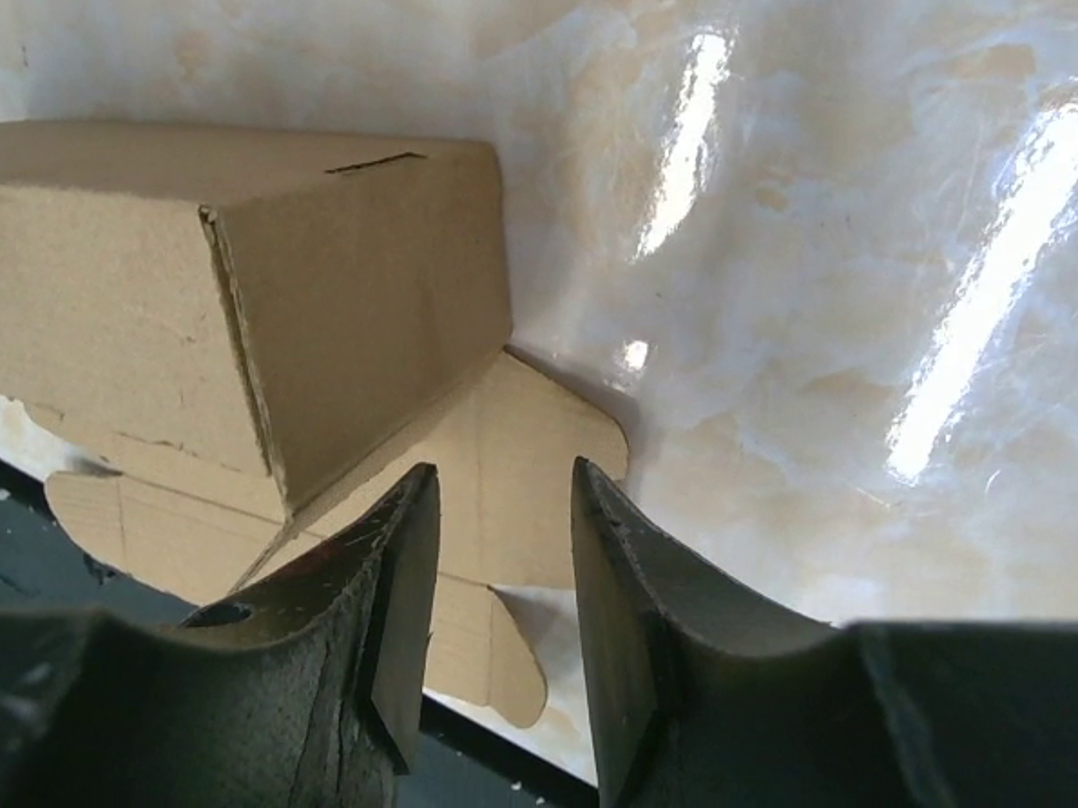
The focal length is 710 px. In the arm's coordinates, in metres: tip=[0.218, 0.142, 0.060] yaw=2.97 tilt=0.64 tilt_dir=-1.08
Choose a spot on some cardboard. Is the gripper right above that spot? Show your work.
Cardboard: at (243, 299)
Where the gripper would land: (585, 390)
Gap right in the image ≈ -0.028 m
Gap up in the image ≈ 0.044 m
Image right, in the arm's axes = (cos(yaw), sin(yaw)) = (cos(2.97), sin(2.97)) = (-0.985, 0.171)
Image up, in the arm's axes = (-sin(yaw), cos(yaw)) = (-0.171, -0.985)
Move = gap right * image right + gap up * image up = -0.028 * (-0.985, 0.171) + 0.044 * (-0.171, -0.985) = (0.020, -0.048) m
Goal = tip + move = (0.218, 0.142) + (0.020, -0.048) = (0.238, 0.094) m
Length of the move = sqrt(0.020^2 + (-0.048)^2) = 0.052 m
Lined up (within 0.02 m)? 0.052 >= 0.02, so no
